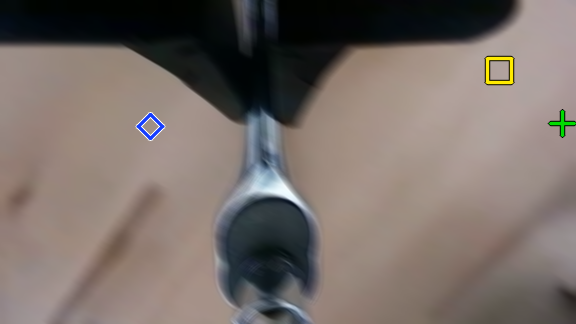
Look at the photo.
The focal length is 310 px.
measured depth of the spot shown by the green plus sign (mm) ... 154
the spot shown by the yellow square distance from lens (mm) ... 148
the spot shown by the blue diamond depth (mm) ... 156
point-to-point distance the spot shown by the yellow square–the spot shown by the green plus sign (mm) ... 44
